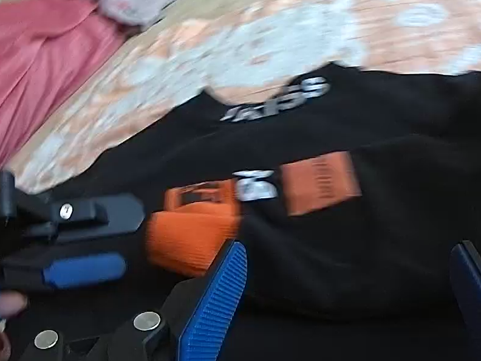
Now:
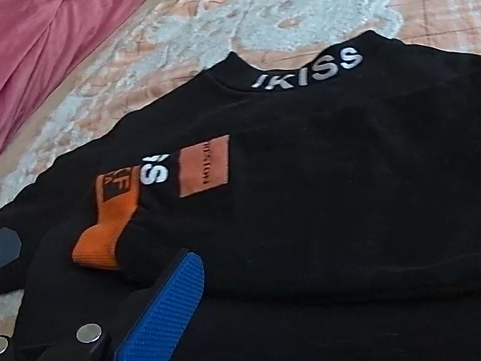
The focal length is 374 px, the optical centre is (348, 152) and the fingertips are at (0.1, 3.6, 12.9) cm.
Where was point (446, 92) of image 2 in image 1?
[409, 109]
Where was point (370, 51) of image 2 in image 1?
[335, 80]
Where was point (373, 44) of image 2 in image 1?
[336, 73]
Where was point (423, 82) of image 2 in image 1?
[386, 102]
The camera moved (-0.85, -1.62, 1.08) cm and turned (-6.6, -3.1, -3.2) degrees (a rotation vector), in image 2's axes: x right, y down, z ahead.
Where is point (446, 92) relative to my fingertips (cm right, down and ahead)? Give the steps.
Match in image 1: (409, 109)
Lens distortion: too large to triangulate
Depth ~ 25.1 cm
Right of the camera ~ 6.8 cm
Down from the camera ~ -4.2 cm
Offset = (right, down, depth) - fingertips = (6.8, -4.2, 25.1) - (0.1, 3.6, 12.9) = (6.7, -7.8, 12.2) cm
If I closed now, would that point be between the fingertips? no
